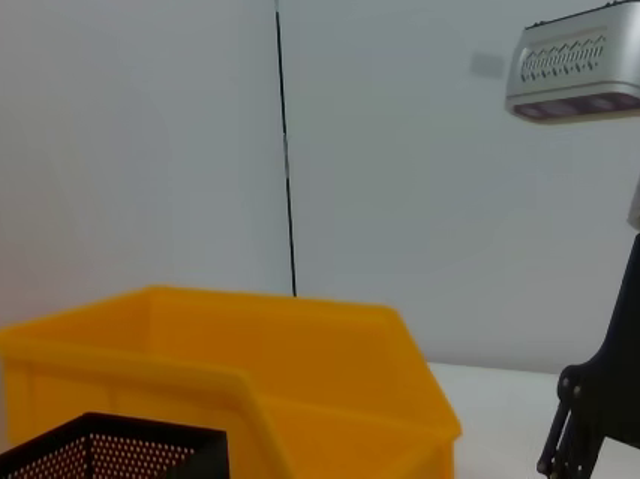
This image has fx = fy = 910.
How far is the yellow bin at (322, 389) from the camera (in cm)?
48.1
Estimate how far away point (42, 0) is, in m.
0.621
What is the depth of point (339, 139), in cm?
85.8
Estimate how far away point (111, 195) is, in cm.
66.9
